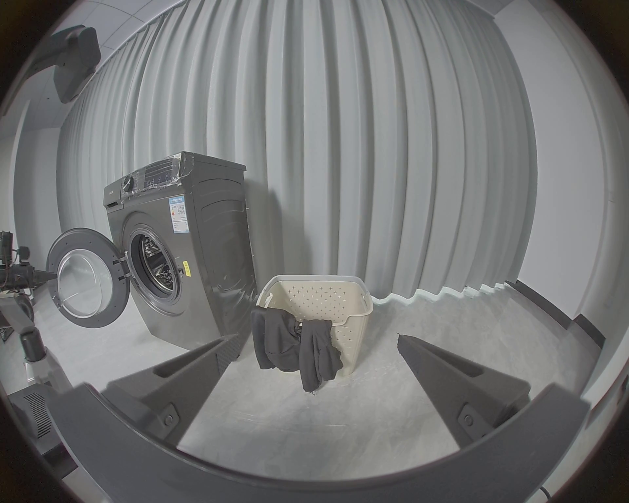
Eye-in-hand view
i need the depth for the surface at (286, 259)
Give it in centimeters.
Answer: ~102.0 cm
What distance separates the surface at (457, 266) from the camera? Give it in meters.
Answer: ~1.020 m
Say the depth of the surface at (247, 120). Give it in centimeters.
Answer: ~76.1 cm
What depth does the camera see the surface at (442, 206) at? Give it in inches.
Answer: ~35.6 in
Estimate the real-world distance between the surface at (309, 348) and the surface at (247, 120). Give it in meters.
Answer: ~1.125 m
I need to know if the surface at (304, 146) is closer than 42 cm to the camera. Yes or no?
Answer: No
